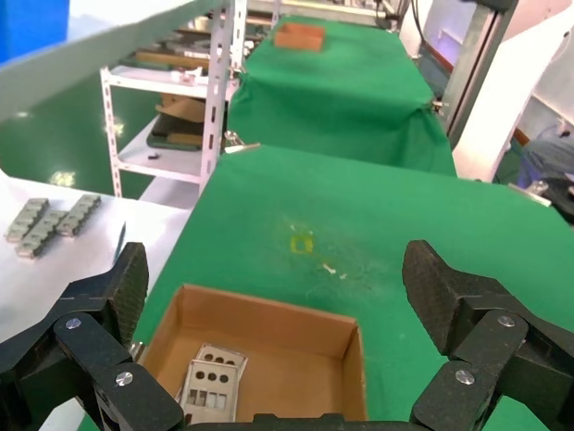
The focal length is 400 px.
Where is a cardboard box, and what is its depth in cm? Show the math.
Position in the image: (298, 36)
Endpoints: (276, 33), (323, 40)
Apparent span = sqrt((323 - 276)^2 + (40 - 33)^2) = 48 px
Physical span: about 17.8 cm
Depth = focal length * physical span / apparent span = 400 * 17.8 / 48 = 148.3 cm
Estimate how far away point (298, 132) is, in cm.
126.5
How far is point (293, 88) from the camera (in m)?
1.19
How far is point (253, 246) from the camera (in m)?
0.54
